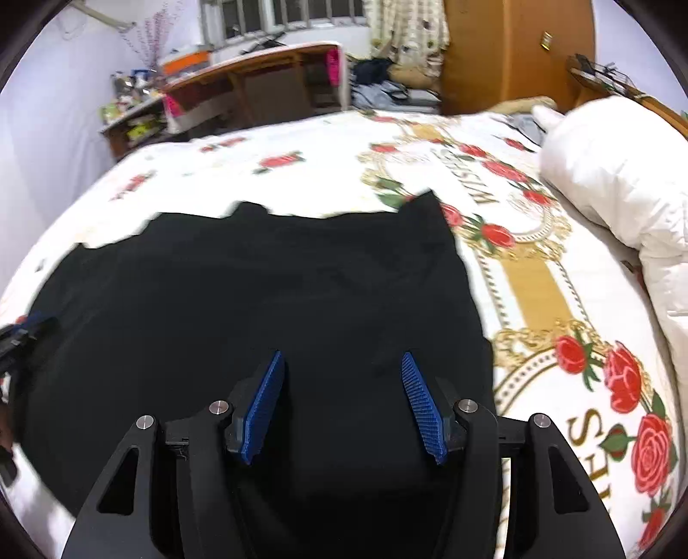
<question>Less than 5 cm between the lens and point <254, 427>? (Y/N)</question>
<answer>N</answer>
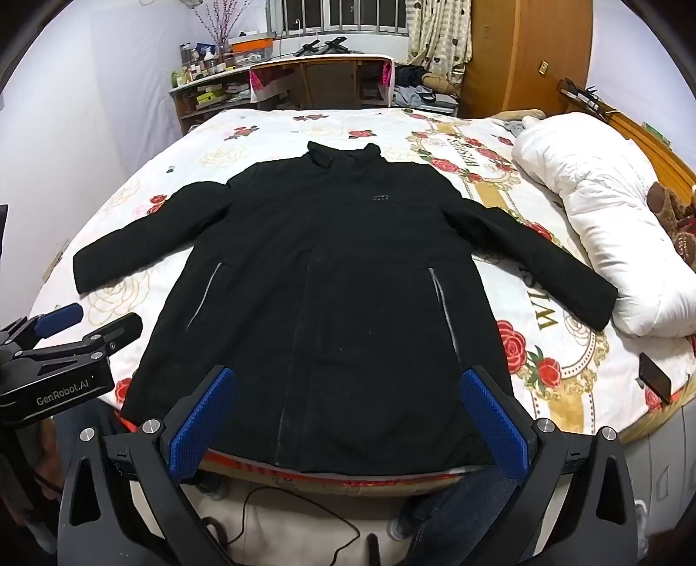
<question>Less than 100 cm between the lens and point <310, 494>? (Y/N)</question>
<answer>Y</answer>
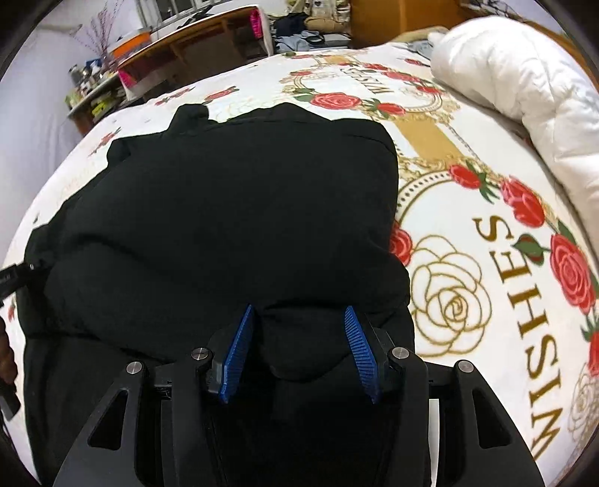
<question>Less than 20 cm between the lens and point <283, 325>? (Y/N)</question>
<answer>Y</answer>
